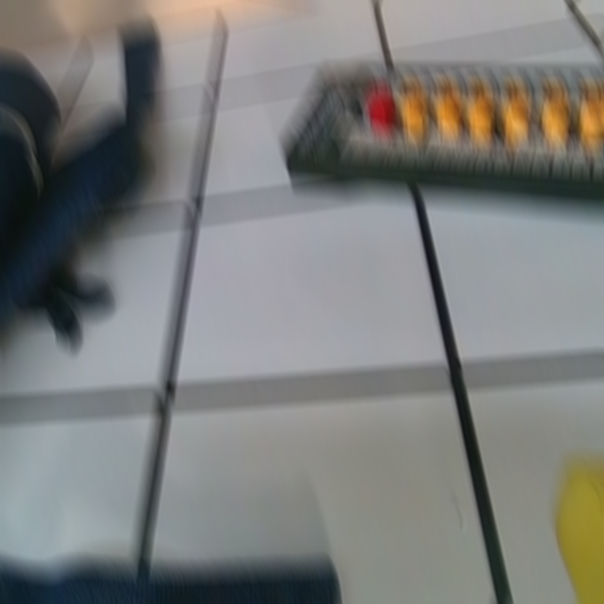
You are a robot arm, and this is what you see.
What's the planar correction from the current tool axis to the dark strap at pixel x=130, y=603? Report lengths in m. 0.031 meters to the left / 0.088 meters down
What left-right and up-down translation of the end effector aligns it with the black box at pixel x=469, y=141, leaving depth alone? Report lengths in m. 0.095 meters to the right / 0.006 meters up
